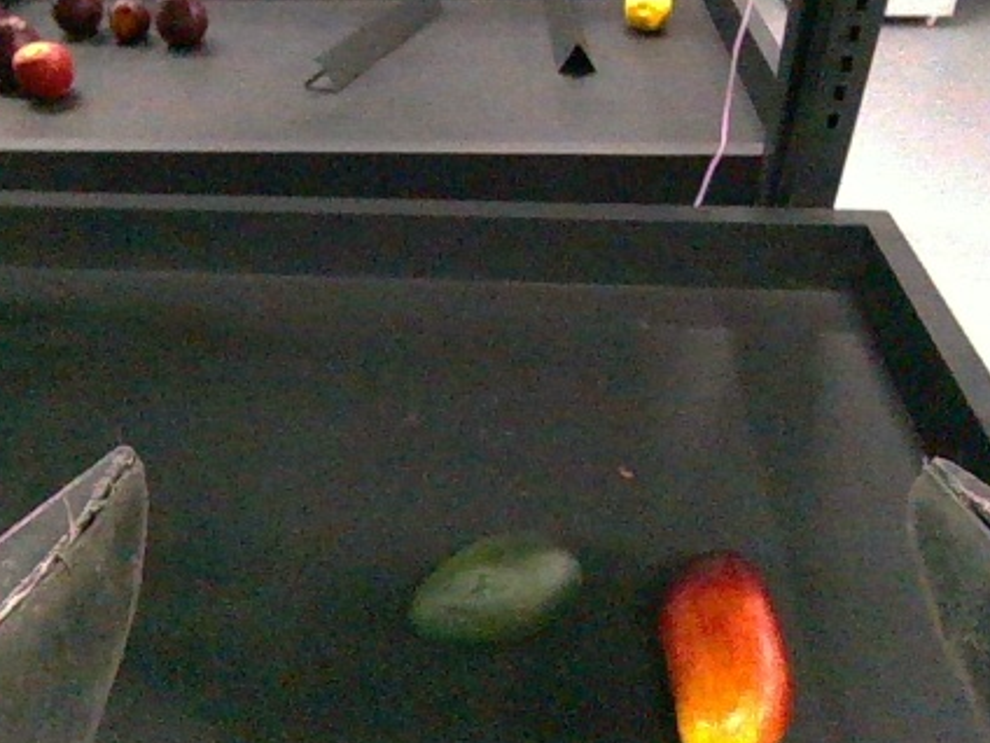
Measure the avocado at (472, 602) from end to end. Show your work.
Real size: about 9.5 cm
Opposite edges: (418, 630), (570, 553)
Apparent size = sqrt((570 - 418)^2 + (630 - 553)^2) = 170 px
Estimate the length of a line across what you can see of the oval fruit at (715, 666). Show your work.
Real size: about 6.2 cm
Opposite edges: (669, 675), (788, 652)
Apparent size = sqrt((788 - 669)^2 + (675 - 652)^2) = 121 px
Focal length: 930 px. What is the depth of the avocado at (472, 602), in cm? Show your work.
Distance = focal length * real size / apparent size = 930 * 9.5 / 170 = 52.0 cm
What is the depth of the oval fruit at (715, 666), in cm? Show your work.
Distance = focal length * real size / apparent size = 930 * 6.2 / 121 = 47.7 cm
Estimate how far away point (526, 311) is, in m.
0.796
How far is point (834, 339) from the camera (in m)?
0.756
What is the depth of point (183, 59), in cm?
130.8
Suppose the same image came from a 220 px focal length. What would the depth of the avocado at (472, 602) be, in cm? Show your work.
Distance = focal length * real size / apparent size = 220 * 9.5 / 170 = 12.3 cm
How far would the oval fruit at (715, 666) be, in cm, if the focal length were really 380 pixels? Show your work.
Distance = focal length * real size / apparent size = 380 * 6.2 / 121 = 19.5 cm
